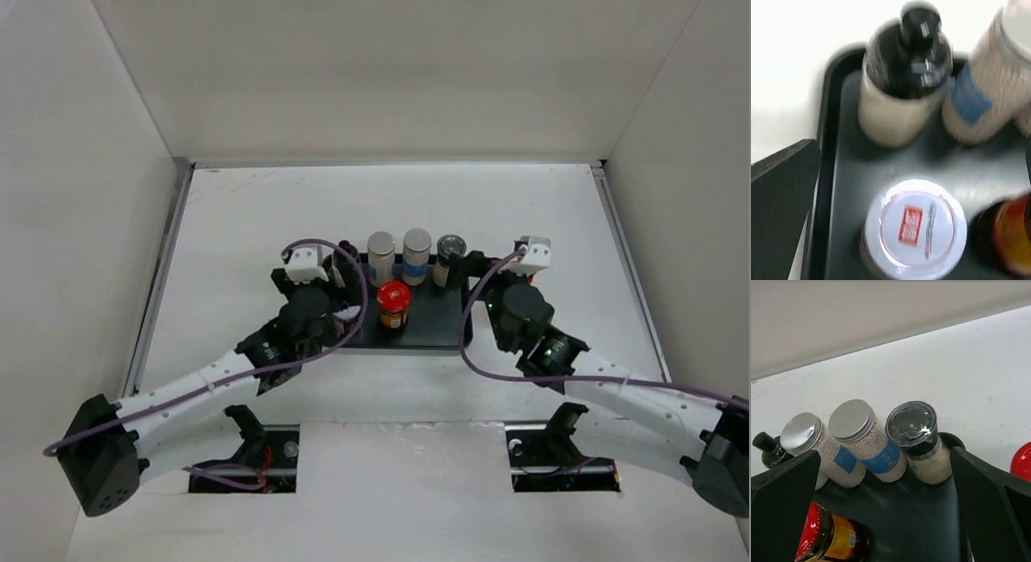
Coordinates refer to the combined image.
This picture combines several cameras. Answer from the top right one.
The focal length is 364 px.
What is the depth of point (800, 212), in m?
0.130
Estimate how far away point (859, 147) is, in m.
0.323
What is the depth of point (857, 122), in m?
0.333
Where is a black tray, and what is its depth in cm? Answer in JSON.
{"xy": [839, 186], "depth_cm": 30.5}
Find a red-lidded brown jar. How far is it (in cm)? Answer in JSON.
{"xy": [1020, 233], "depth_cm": 23.9}
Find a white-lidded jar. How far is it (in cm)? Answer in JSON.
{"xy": [914, 231], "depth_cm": 21.3}
